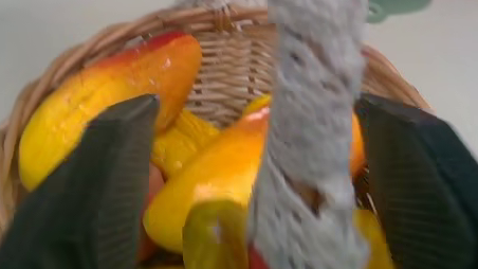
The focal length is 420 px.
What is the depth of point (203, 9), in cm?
24.8
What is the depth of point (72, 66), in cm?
22.3
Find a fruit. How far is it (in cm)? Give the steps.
Position in the image: (162, 66)
Opposite edges: (19, 146), (199, 65)
Size in pixels = √((199 − 19)² + (146 − 65)²) = 197 px
Actual size ≈ 10.0 cm
Distance = focal length × actual size / size in pixels = 420 × 10.0 / 197 = 21.3 cm
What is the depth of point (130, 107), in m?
0.090
